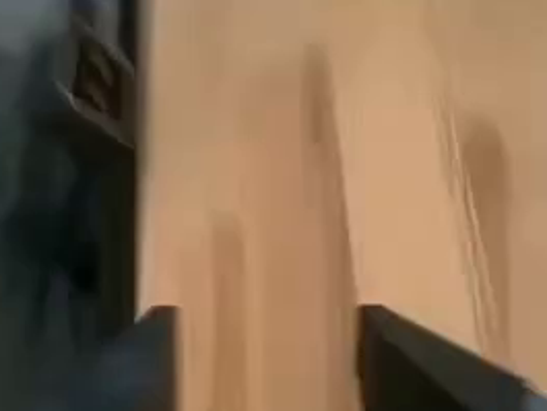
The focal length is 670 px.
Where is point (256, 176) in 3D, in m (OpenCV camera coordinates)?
(-0.008, -0.012, 0.282)

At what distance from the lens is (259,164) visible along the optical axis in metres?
0.284

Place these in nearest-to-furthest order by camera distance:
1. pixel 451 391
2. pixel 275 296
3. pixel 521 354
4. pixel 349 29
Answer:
pixel 451 391
pixel 521 354
pixel 275 296
pixel 349 29

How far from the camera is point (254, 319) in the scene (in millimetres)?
257

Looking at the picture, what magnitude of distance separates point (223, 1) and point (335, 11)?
6.4 cm

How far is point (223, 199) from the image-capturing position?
28.5cm

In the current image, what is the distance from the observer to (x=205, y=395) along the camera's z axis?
25.3 cm

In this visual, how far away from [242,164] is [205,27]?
86mm

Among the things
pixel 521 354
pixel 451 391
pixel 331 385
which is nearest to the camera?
pixel 451 391

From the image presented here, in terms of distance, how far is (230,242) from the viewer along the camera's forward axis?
0.275 m

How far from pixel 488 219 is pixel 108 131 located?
6.57 inches

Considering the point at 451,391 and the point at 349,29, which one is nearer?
the point at 451,391

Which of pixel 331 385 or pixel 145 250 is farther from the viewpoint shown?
pixel 145 250

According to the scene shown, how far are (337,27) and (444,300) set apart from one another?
0.428ft

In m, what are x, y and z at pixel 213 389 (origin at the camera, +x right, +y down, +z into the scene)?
(-0.023, 0.070, 0.252)

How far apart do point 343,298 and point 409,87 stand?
0.285 feet

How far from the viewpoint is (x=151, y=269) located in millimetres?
288

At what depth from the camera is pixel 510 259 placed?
226 mm

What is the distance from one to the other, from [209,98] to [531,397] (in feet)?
0.829

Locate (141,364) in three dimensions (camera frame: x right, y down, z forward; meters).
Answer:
(-0.016, 0.019, 0.081)

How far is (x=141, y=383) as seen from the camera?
7.5cm

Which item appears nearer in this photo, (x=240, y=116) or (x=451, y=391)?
(x=451, y=391)

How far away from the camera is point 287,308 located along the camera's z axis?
25.2 cm
